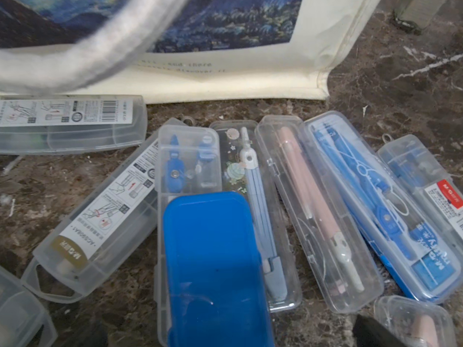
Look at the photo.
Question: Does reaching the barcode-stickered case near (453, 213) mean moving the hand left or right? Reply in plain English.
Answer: Relative to my fingers, the barcode-stickered case near (453, 213) is on my right.

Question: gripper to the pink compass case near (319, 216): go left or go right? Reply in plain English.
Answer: To line up with the pink compass case near (319, 216), the gripper must shift right.

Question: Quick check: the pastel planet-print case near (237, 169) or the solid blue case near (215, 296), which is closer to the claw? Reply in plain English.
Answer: Comparing the pastel planet-print case near (237, 169) with the solid blue case near (215, 296), the fingertips are nearer to the solid blue case.

